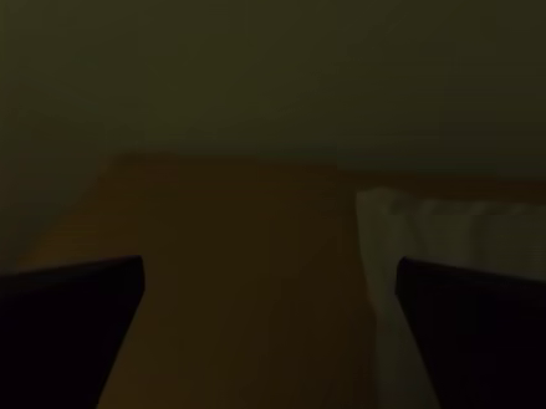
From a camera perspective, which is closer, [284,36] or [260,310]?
[260,310]

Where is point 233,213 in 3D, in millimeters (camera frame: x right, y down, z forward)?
(-42, 9, 454)

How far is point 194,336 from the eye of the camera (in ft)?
1.00

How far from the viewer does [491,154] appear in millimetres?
569

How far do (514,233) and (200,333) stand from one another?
0.34 meters

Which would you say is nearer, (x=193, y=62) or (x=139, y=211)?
(x=139, y=211)

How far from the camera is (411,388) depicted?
260mm

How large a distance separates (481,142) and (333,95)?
22.8 cm

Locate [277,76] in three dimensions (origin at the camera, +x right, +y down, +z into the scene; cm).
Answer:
(0.6, -16.2, 53.0)

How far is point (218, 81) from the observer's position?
0.54 metres

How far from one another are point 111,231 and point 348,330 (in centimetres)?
25.1

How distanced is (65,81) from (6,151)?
17.5 centimetres

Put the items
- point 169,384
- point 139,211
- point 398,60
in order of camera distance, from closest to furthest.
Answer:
point 169,384
point 139,211
point 398,60

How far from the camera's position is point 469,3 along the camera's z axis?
18.40 inches

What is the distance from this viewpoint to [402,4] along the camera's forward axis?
476 mm

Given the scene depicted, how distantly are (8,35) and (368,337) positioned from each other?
1.984 feet

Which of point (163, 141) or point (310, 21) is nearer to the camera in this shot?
point (310, 21)

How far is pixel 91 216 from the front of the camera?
43.6cm

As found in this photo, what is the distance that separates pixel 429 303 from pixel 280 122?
48.9cm

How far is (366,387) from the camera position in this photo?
10.39 inches

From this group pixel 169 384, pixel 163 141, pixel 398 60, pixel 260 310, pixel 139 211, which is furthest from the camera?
pixel 163 141

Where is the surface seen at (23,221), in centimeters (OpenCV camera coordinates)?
(-43.6, 4.1, 66.5)

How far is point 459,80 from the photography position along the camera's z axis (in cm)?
51.9
